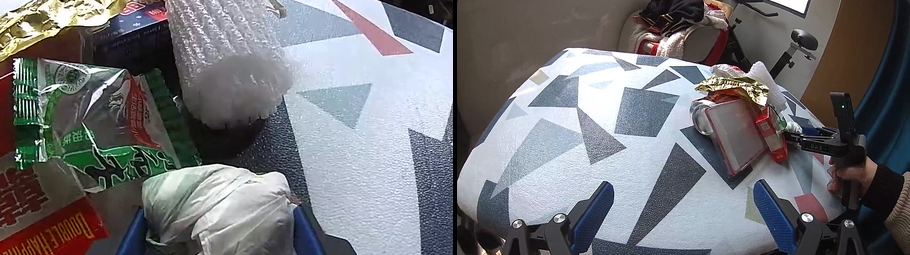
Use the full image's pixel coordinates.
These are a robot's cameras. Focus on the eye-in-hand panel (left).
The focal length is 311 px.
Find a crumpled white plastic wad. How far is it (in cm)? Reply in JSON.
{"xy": [221, 216], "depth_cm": 10.4}
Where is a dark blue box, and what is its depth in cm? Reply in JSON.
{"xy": [135, 29], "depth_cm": 18.5}
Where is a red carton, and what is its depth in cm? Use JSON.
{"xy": [19, 196], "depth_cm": 10.2}
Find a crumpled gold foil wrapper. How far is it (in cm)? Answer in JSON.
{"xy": [55, 19], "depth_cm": 12.8}
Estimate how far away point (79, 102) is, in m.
0.11
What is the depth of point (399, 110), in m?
0.21
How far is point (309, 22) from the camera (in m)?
0.29
